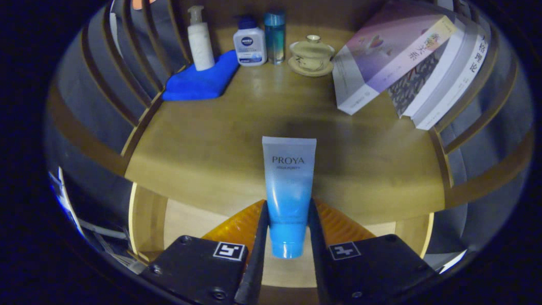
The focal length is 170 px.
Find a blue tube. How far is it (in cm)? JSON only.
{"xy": [287, 190], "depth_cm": 11.8}
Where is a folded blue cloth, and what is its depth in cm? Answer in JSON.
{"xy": [201, 81], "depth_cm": 24.9}
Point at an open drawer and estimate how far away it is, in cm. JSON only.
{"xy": [188, 221], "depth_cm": 23.6}
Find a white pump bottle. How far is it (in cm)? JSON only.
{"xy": [200, 41], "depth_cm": 23.4}
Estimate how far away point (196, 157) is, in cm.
19.7
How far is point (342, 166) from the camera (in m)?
0.19
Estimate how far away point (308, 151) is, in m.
0.12
